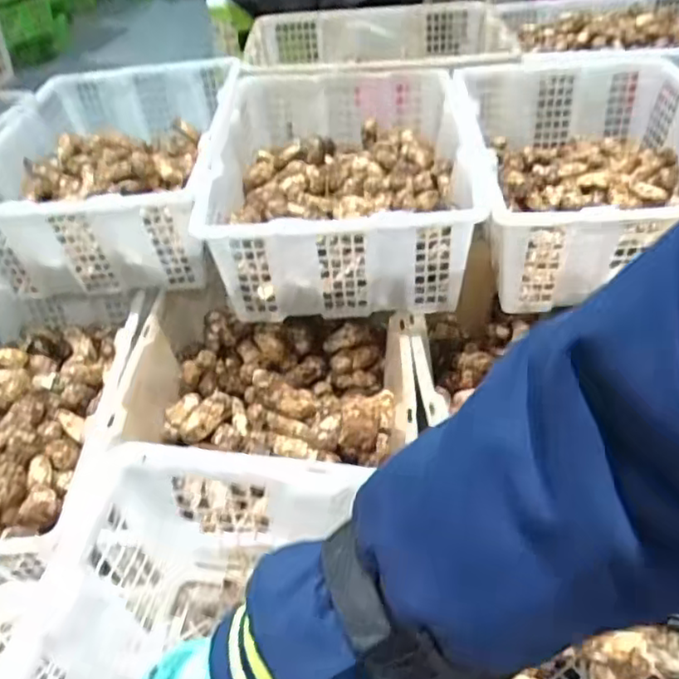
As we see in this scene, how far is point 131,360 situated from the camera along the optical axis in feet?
2.65

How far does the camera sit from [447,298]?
0.84 meters

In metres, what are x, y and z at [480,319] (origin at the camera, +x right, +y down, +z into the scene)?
(0.221, -0.032, 1.028)

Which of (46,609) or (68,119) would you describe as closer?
(46,609)

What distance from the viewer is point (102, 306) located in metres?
0.99

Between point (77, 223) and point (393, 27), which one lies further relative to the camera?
point (393, 27)

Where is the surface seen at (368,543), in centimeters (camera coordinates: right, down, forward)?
(1.3, 9.2, 29.6)

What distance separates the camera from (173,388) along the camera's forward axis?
0.91m

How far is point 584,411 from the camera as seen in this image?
0.831 ft

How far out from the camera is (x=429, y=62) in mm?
1099

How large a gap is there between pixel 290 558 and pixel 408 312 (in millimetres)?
560

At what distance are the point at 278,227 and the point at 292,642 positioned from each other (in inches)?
20.98

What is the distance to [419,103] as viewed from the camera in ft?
3.66

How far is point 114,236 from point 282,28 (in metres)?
0.73

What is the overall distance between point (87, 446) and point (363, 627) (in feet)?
1.81

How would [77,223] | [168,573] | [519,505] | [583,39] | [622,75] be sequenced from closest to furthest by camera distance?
[519,505] < [168,573] < [77,223] < [622,75] < [583,39]

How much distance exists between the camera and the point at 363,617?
0.30 m

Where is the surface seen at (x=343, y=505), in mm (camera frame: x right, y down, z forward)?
(3, 116, 458)

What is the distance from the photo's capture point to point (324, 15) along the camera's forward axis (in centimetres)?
134.8

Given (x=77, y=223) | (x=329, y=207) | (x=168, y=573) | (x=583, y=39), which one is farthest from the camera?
(x=583, y=39)

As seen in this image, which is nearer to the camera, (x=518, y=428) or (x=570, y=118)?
(x=518, y=428)

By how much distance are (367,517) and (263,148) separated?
0.92 meters

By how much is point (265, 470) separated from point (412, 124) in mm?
864
